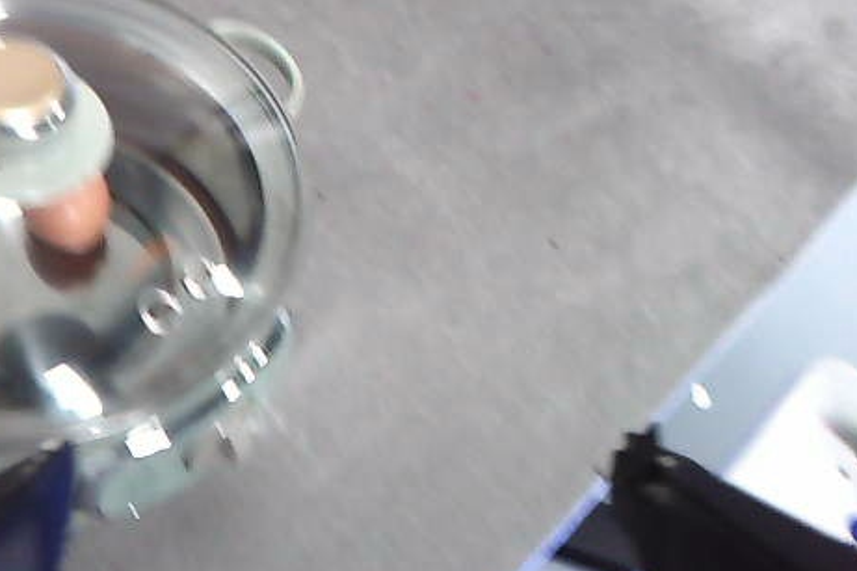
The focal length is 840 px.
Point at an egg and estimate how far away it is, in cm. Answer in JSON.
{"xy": [69, 224], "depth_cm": 36.5}
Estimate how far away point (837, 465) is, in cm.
54.0
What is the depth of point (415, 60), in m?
0.636
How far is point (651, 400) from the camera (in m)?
0.544
